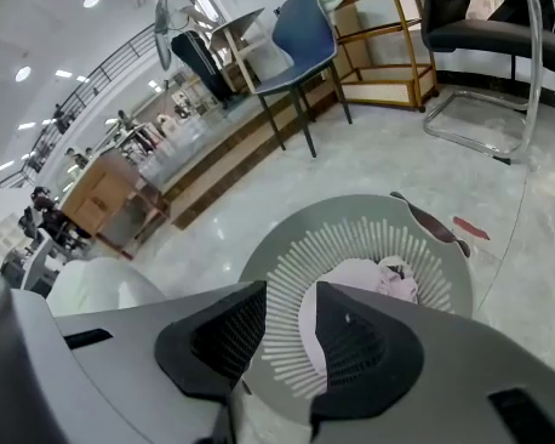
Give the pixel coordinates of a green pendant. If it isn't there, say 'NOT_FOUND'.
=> NOT_FOUND
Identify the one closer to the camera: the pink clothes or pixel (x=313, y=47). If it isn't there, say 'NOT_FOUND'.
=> The pink clothes is closest.
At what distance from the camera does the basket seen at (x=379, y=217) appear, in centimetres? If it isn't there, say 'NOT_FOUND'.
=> It's roughly 29.9 centimeters from the lens.
